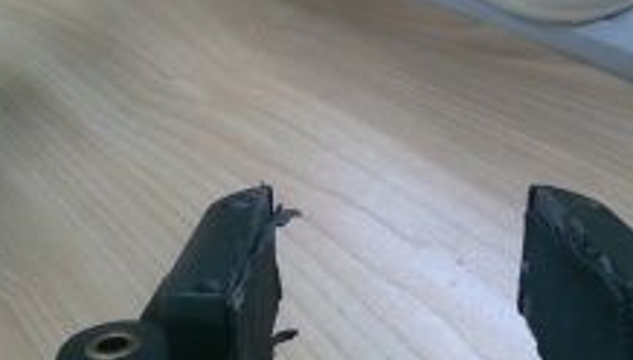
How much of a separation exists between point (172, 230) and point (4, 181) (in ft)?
0.362

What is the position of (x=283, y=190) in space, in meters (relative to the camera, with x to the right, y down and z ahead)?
(-0.012, 0.004, 0.242)

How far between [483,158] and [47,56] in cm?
25.8

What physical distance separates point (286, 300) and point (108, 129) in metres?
0.140

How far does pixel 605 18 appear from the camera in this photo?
217 millimetres

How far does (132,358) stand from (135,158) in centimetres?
22.7

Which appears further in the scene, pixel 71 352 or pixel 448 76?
pixel 448 76

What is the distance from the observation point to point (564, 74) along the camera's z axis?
0.739ft

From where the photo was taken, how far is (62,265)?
26.1 cm

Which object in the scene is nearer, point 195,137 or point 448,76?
point 448,76

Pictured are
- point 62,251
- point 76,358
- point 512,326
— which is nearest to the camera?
point 76,358

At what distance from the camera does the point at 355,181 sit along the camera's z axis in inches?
9.12

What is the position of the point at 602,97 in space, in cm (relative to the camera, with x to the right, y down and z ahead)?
(9.9, -2.9, 21.4)

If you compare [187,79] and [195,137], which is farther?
[187,79]

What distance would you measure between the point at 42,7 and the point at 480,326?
1.101 ft

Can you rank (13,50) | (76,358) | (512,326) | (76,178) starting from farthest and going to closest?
1. (13,50)
2. (76,178)
3. (512,326)
4. (76,358)

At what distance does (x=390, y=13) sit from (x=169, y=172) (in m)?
0.118

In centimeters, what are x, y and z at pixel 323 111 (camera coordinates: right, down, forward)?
(0.3, -2.7, 25.8)

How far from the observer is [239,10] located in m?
0.320

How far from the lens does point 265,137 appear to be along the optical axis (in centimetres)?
26.2

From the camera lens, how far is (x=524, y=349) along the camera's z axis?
17.5cm

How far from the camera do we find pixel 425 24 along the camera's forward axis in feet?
0.872

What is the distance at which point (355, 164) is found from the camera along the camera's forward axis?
23.6 cm
